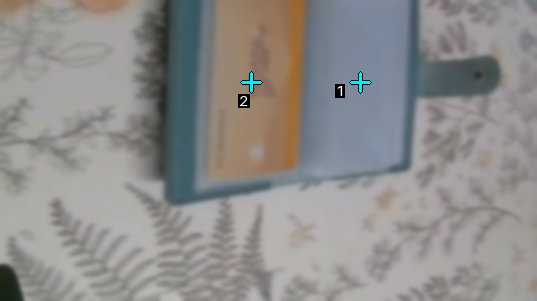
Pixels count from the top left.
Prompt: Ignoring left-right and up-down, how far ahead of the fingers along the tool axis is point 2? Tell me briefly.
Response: It's 163 millimetres.

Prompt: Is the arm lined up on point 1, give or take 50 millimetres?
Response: No

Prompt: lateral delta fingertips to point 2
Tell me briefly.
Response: 22 millimetres to the left to line up with point 2.

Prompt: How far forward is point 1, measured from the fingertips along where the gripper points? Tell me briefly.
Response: Around 201 millimetres forward.

